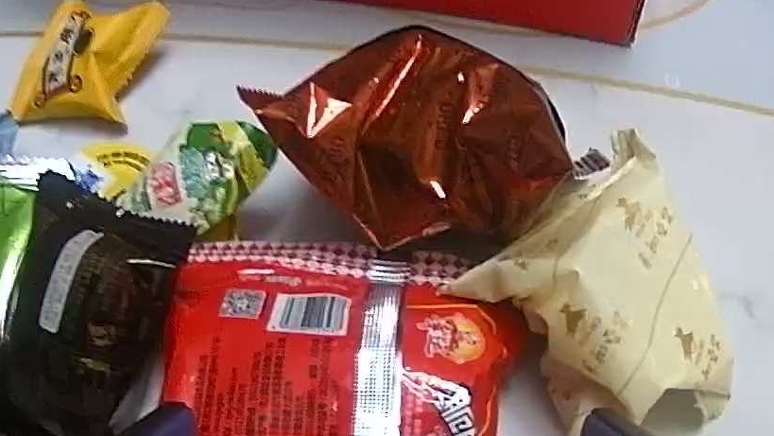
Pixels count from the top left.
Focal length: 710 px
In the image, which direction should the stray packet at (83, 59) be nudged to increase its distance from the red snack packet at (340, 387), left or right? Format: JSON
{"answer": "left"}
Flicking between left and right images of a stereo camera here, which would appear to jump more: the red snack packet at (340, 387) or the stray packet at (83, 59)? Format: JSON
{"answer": "the red snack packet"}
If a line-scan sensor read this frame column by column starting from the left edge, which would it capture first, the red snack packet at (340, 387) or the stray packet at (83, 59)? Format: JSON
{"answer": "the stray packet"}
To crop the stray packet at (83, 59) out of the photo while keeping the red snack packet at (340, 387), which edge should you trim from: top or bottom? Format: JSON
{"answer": "top"}
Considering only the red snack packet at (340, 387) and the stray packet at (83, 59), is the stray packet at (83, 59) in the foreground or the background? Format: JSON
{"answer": "the background"}
